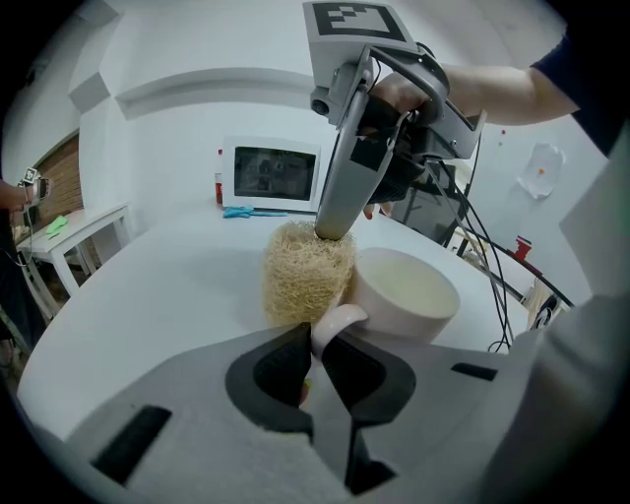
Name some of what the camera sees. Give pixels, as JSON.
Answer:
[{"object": "cup", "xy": [409, 296]}]

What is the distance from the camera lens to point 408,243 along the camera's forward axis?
45.1cm

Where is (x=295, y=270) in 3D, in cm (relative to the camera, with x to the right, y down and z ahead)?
(-1.2, 1.2, 9.0)

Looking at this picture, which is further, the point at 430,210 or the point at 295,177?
the point at 430,210

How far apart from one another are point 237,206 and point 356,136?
0.509m

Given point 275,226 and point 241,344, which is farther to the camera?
point 275,226

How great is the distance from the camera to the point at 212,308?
146mm

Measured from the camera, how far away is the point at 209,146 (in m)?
0.666

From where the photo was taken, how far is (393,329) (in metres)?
0.090

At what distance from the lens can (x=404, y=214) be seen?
840 mm

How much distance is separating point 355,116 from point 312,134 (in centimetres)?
97.3

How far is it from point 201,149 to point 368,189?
3.551ft

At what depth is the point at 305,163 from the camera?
45.9cm

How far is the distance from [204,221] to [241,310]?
1.152 ft

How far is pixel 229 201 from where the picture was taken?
0.460 m

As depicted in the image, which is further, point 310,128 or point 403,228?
point 310,128

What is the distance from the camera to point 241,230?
35.0 cm

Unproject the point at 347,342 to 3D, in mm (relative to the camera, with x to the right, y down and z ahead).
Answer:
(19, 53, 77)
